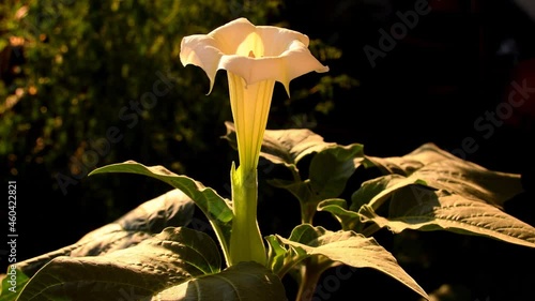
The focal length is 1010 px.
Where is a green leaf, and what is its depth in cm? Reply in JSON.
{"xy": [124, 230], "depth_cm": 81.4}
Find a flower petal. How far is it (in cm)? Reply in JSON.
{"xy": [251, 53], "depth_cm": 70.8}
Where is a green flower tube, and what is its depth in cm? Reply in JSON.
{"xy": [248, 106], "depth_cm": 69.2}
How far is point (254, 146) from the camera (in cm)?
70.5
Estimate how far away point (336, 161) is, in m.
0.854
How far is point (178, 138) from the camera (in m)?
1.220
